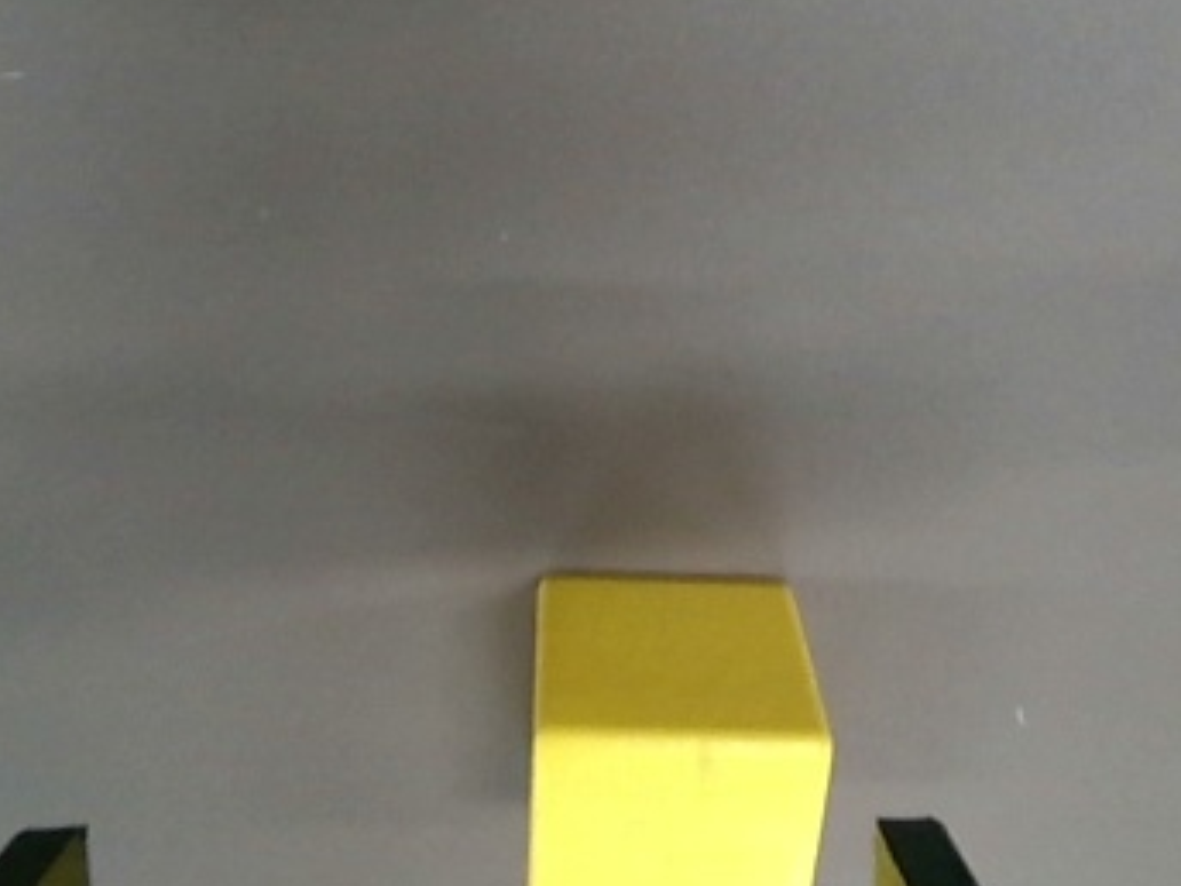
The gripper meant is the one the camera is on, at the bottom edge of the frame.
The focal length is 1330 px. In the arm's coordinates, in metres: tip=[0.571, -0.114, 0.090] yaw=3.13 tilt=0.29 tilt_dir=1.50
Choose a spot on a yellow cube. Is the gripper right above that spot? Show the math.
Yellow cube: at (667, 764)
Where the gripper would land: (517, 489)
Gap right in the picture ~ 0.026 m
Gap up in the picture ~ -0.026 m
Picture right, in the arm's axes = (cos(yaw), sin(yaw)) = (cos(3.13), sin(3.13)) = (-1.000, 0.012)
Picture up, in the arm's axes = (-sin(yaw), cos(yaw)) = (-0.012, -1.000)
Move = gap right * picture right + gap up * picture up = 0.026 * (-1.000, 0.012) + (-0.026) * (-0.012, -1.000) = (-0.026, 0.026) m
Target = tip + move = (0.571, -0.114) + (-0.026, 0.026) = (0.545, -0.088) m
Length of the move = sqrt((-0.026)**2 + 0.026**2) = 0.037 m
Lined up (within 0.02 m)? 0.037 >= 0.02, so no
